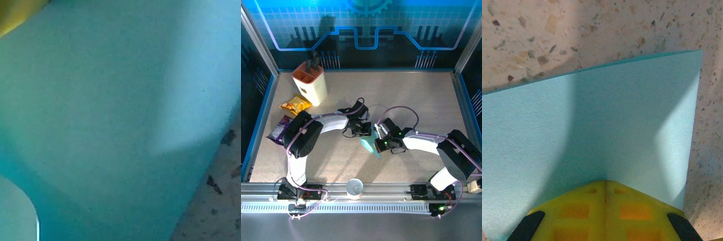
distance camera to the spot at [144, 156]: 10 centimeters
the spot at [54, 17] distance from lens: 10 centimeters
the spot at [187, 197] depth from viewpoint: 10 centimeters
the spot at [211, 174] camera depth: 10 centimeters
